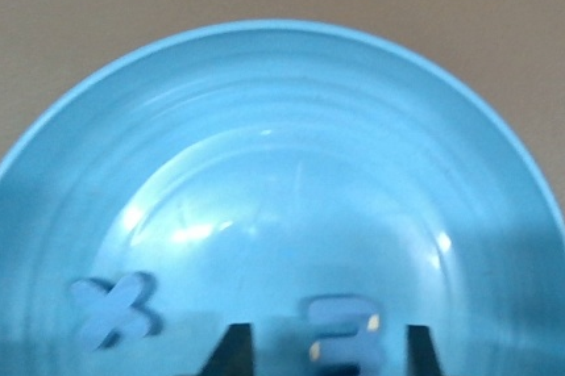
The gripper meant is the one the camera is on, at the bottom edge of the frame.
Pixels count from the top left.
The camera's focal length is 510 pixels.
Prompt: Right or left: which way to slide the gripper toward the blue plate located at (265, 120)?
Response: left

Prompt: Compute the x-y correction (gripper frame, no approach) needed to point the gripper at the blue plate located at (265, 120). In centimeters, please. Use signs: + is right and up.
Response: [-2.3, 8.1]

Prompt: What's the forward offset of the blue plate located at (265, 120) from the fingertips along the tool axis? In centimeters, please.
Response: 2.5

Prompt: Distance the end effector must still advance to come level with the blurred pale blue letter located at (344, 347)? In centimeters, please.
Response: 1.3

